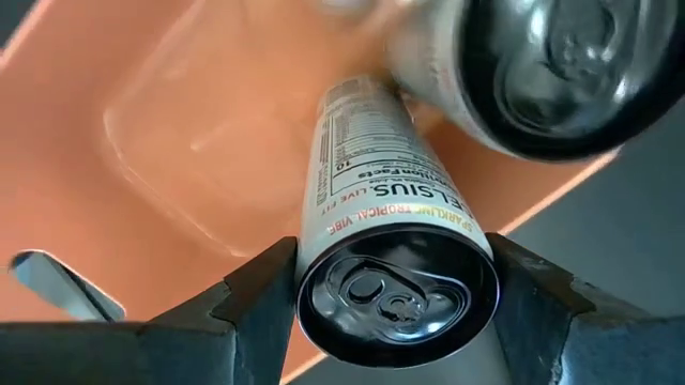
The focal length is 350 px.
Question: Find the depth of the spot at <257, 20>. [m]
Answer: Roughly 0.205 metres from the viewpoint.

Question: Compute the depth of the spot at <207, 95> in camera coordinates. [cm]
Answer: I'd estimate 22.2 centimetres.

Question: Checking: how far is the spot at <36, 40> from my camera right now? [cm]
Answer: About 14.5 centimetres from the camera.

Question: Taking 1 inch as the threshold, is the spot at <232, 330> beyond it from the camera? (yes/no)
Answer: Yes.

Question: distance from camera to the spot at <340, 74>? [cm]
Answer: It's 21.5 centimetres away.

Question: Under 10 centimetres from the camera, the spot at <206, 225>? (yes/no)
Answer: No.

